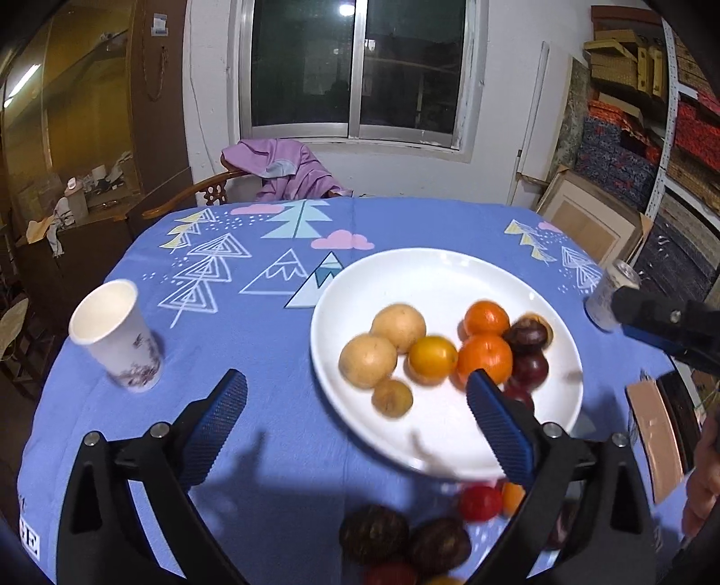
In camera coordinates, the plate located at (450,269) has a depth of 12.3 inches.
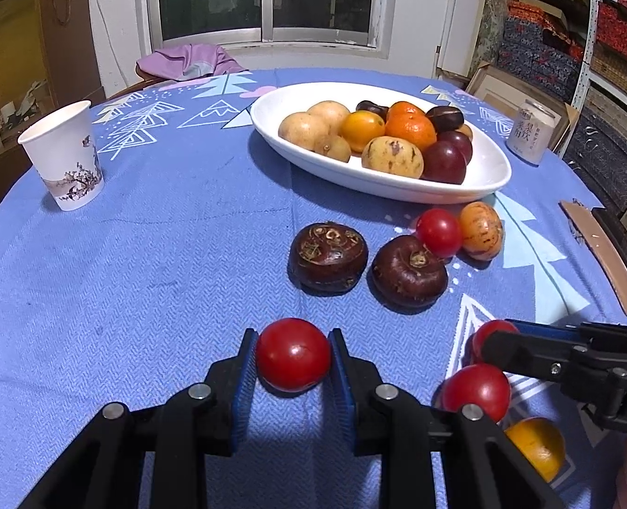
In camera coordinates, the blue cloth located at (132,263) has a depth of 6.0 inches.
